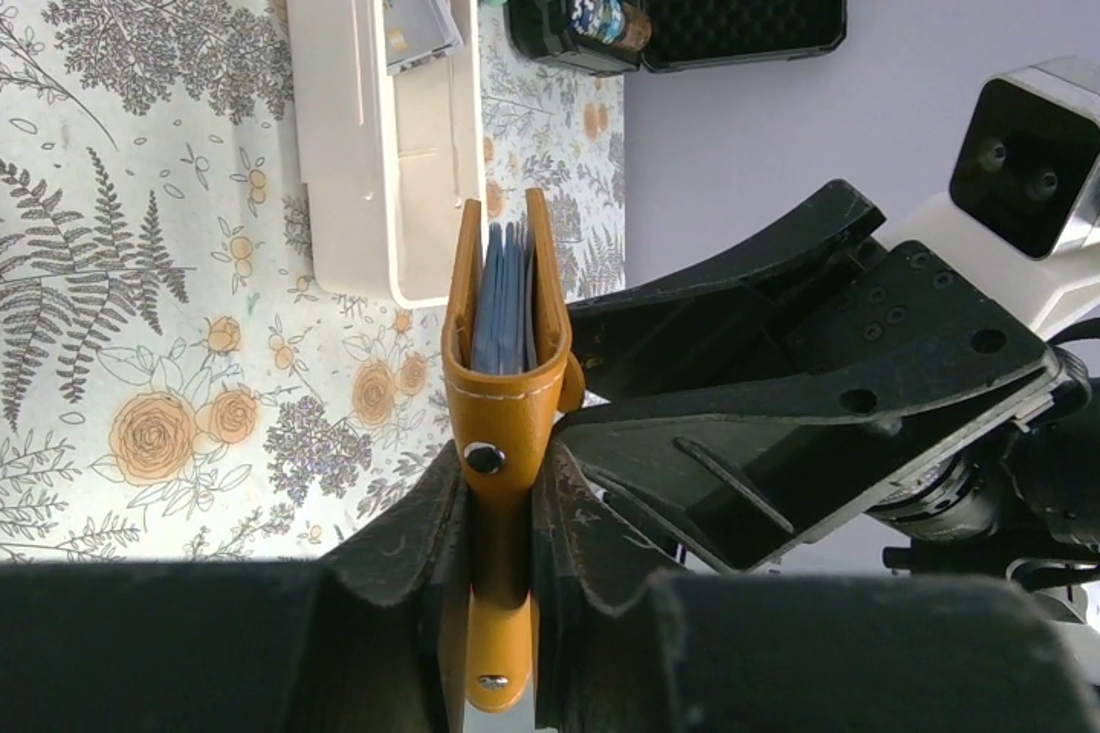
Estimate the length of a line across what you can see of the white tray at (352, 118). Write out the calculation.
Physical span ~ 10.8 cm
Edge pixels: (299, 156), (481, 149)
Span in pixels = sqrt((481 - 299)**2 + (156 - 149)**2) = 182 px
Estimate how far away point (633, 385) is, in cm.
21.5
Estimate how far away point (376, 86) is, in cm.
31.1
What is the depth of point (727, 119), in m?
0.77
